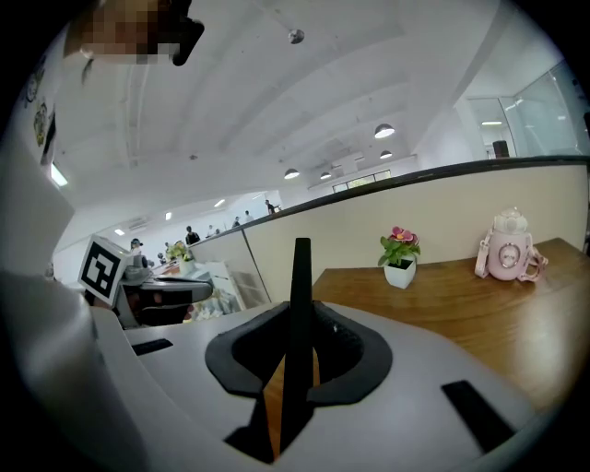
Do you see a plant anywhere? Yes or no?
yes
